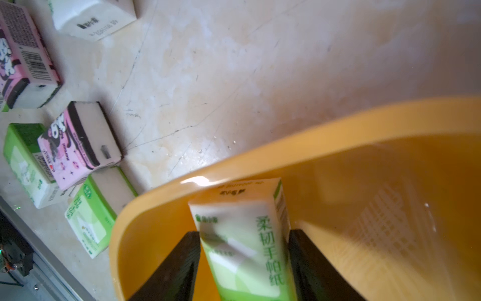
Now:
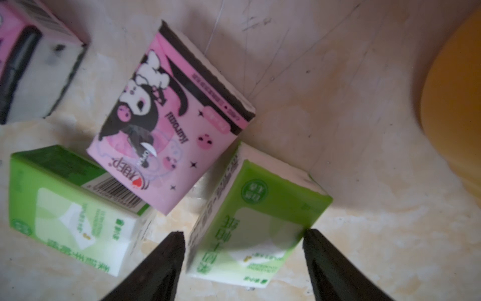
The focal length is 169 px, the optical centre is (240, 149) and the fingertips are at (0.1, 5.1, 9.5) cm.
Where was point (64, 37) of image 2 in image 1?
[44, 82]
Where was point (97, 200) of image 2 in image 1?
[35, 164]
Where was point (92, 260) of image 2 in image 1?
[28, 193]
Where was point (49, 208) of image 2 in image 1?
[16, 157]
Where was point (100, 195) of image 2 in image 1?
[38, 162]
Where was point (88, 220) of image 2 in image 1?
[29, 172]
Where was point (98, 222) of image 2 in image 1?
[32, 176]
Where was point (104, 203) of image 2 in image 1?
[37, 168]
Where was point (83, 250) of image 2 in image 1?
[25, 185]
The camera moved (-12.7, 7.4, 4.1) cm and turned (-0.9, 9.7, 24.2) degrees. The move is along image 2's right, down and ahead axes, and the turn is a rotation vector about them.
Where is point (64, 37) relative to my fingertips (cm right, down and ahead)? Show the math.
In image 1: (44, 82)
Lens distortion: small
With the camera's turn undone = (44, 82) rotated by (0.9, -9.7, -24.2) degrees = (-57, 178)
Parallax in y = 178 - 37 = 141 px
Pixels from centre = 178 - 149 = 29 px
Depth = (focal length * move down - pixels from centre * move ahead) / parallax = (169 * 7.4 - 29 * 4.1) / 141 = (1250.6 - 118.9) / 141 = 1131.7 / 141 = 8.0 cm
Right of the camera: about -8.4 cm
Down from the camera: about -4.9 cm
From the fingertips = (right, down, depth) - fingertips = (-8.4, -4.9, 8.0) - (0.1, 5.1, 9.5) = (-8.5, -10.0, -1.5) cm
Between the fingers? no
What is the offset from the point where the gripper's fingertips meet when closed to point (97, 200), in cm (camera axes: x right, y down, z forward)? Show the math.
In image 1: (35, 164)
Lens distortion: small
With the camera's turn undone = (35, 164) rotated by (0.9, -9.7, -24.2) degrees = (-19, 276)
Parallax in x = -19 - 97 = -116 px
Pixels from centre = -19 - 240 = -259 px
Depth = (focal length * move right - pixels from centre * move ahead) / parallax = (169 * (-12.7) - (-259) * 4.1) / (-116) = (-2146.3 - (-1061.9)) / (-116) = -1084.4 / (-116) = 9.3 cm
Right of the camera = (x - centre x) * depth / focal length = (97 - 240) * 9.3 / 169 = -7.9 cm
Down from the camera = (y - centre y) * depth / focal length = (200 - 149) * 9.3 / 169 = 2.8 cm
From the fingertips = (right, down, depth) - fingertips = (-7.9, 2.8, 9.3) - (0.1, 5.1, 9.5) = (-8.0, -2.3, -0.2) cm
Between the fingers? no
